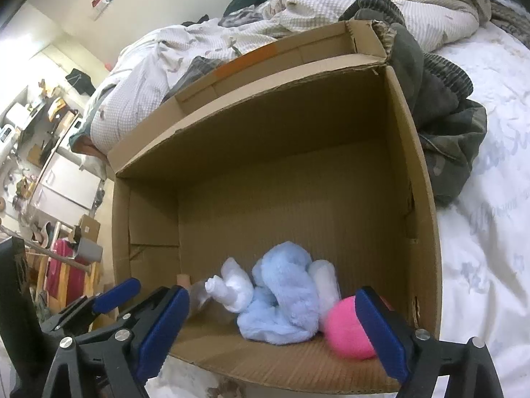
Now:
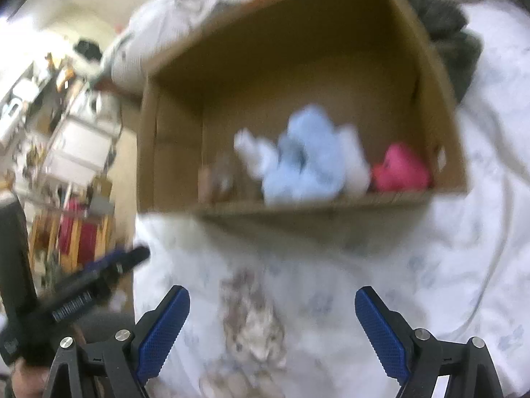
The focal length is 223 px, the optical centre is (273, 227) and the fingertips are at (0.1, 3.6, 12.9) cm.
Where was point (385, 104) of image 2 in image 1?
[373, 215]
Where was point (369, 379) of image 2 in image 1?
out of view
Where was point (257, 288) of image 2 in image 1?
out of view
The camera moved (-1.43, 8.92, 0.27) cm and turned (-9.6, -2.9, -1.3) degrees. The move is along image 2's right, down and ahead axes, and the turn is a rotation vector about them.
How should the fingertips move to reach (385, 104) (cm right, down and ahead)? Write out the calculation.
Match in image 1: (373, 215)
Lens distortion: too large to triangulate
Estimated depth ≈ 17.4 cm
Right of the camera ≈ 11.0 cm
Down from the camera ≈ -12.1 cm
Offset = (right, down, depth) - fingertips = (11.0, -12.1, 17.4) - (0.1, 3.6, 12.9) = (10.9, -15.7, 4.5) cm
Between the fingers? no
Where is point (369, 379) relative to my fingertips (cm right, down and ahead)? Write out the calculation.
Match in image 1: out of view, so can't triangulate
Estimated depth ≈ 14.6 cm
Right of the camera ≈ 8.3 cm
Down from the camera ≈ 13.0 cm
Offset = (right, down, depth) - fingertips = (8.3, 13.0, 14.6) - (0.1, 3.6, 12.9) = (8.2, 9.4, 1.7) cm
Between the fingers? no
